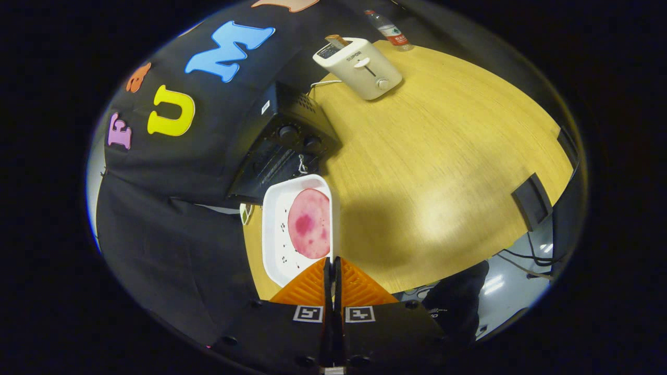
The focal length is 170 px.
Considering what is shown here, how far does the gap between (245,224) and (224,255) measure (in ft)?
0.806

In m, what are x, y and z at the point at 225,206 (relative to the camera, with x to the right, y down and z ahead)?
(-0.756, 0.094, 0.977)

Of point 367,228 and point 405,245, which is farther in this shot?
point 367,228

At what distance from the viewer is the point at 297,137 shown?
12.22 inches

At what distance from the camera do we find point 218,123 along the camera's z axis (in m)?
0.584

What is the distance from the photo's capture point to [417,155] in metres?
0.277

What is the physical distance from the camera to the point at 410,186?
274 mm

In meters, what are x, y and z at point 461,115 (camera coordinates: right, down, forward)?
(0.231, -0.170, 0.223)

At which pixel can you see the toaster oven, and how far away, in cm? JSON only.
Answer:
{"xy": [284, 142], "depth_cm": 32.0}

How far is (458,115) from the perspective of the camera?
0.227 metres

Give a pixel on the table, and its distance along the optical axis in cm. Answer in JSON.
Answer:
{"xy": [443, 172], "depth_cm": 23.9}

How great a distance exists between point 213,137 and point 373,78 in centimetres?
77.6

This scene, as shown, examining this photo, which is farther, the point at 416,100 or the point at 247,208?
the point at 247,208

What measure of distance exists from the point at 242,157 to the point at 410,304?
0.380 meters

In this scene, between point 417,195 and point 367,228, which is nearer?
point 417,195

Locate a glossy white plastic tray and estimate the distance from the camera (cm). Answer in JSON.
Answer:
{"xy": [275, 229], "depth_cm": 22.9}

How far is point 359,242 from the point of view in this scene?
0.310 metres

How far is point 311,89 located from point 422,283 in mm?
848

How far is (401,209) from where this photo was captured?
27.4 centimetres

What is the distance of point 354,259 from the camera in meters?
0.306

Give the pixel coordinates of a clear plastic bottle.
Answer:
(388, 30)
